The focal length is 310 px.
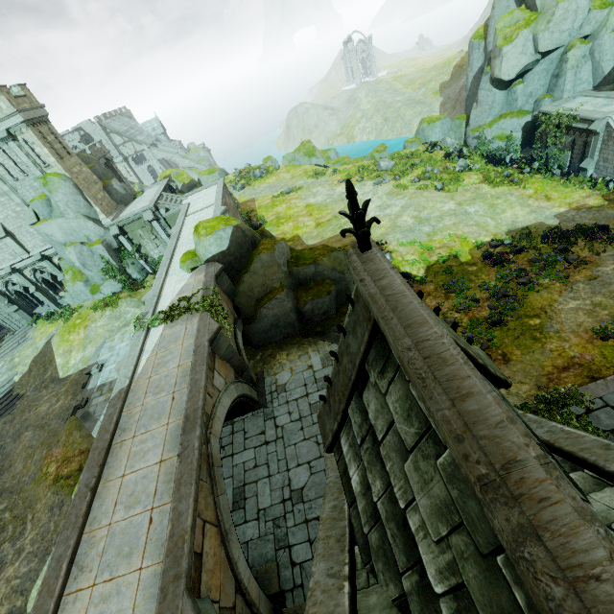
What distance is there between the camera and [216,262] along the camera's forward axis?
58.0ft

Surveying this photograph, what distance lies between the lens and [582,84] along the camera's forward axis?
23.0 meters

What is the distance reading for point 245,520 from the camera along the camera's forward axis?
39.2 feet

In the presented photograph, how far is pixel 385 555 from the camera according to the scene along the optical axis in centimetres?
359

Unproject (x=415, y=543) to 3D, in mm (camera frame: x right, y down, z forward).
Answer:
(1063, 2309, 2998)

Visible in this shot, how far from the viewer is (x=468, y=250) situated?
65.9 feet

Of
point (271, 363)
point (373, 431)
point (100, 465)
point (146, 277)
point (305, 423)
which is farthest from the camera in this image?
point (146, 277)

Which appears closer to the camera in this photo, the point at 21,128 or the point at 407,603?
the point at 407,603

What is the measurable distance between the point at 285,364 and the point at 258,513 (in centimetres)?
711

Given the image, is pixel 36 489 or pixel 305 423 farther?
pixel 36 489

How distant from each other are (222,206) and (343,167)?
59.3 ft

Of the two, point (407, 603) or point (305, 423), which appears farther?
point (305, 423)

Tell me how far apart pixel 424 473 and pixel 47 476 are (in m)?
24.4

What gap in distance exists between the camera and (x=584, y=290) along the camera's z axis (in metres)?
15.4

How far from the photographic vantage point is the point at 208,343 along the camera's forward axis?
12.5 m

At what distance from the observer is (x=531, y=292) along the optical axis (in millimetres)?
16391

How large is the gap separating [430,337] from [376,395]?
1.48 metres

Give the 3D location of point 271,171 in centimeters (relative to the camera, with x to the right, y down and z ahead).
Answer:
(-487, -1889, 4272)

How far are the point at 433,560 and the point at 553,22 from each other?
1312 inches

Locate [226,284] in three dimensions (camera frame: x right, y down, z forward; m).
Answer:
(-4.59, -1.29, 17.61)

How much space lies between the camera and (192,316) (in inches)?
564

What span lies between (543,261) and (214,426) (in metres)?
19.4

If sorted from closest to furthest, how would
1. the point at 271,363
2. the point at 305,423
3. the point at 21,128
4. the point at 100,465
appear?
the point at 100,465, the point at 305,423, the point at 271,363, the point at 21,128
